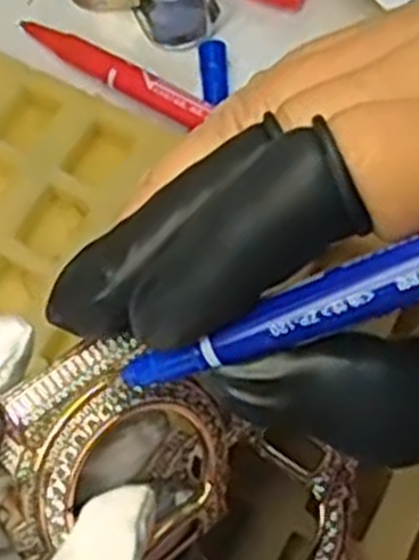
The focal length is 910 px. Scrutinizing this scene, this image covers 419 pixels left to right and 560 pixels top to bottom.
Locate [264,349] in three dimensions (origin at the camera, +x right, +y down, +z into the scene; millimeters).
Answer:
(9, 11, 150)

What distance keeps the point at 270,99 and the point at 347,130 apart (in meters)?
0.029

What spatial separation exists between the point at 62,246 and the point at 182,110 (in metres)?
0.056

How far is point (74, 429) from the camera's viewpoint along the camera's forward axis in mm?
168

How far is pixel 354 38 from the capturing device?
0.544 feet

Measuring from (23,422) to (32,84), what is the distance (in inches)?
5.54

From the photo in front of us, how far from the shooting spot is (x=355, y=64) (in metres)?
0.157

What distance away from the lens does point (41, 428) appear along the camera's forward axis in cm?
16.7

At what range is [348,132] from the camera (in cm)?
13.7

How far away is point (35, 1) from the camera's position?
305 mm

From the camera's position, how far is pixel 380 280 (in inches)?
5.46

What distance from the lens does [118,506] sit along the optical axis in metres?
0.173

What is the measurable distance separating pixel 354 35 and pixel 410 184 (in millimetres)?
47

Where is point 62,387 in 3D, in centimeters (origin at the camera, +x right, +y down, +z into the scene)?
(-2.7, 2.0, 16.9)

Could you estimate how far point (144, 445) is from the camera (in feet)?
0.598

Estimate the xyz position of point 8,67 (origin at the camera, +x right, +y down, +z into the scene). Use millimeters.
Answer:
(-63, -66, 277)
